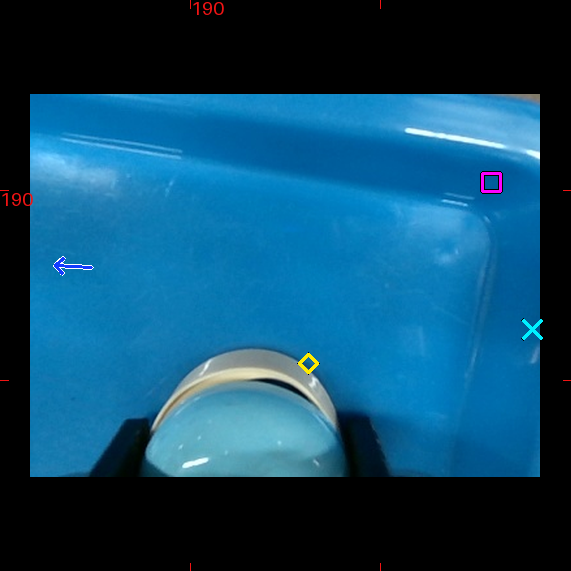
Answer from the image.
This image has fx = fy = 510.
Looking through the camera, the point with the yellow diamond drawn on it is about 0.153 metres away.
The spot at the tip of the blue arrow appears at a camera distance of 0.153 metres.
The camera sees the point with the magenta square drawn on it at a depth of 0.124 metres.
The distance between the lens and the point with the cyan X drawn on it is 0.129 metres.
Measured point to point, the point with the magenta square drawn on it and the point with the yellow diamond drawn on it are 0.072 metres apart.
